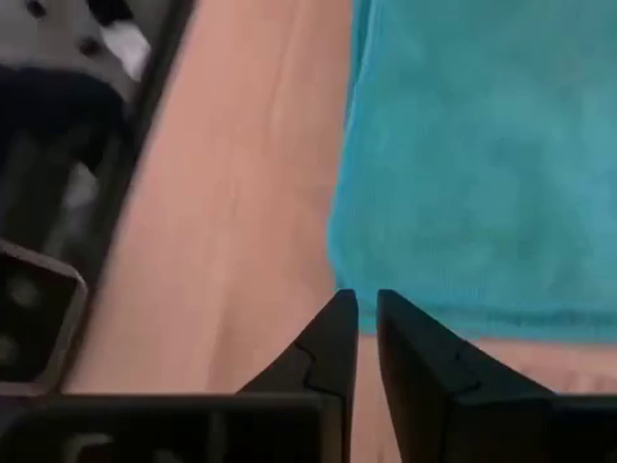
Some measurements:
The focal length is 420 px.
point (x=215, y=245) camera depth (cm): 16.4
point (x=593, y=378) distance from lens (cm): 11.9
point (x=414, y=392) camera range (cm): 7.9
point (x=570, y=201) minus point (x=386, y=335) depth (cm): 4.4
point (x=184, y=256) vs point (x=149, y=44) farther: point (x=149, y=44)
